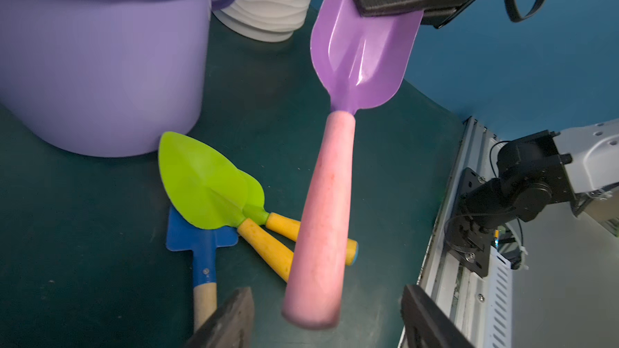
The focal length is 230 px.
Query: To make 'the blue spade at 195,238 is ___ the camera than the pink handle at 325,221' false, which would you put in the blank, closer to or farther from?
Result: closer to
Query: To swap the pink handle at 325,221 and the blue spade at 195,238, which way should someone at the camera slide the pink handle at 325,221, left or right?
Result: left
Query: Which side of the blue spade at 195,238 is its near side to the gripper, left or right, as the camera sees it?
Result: right
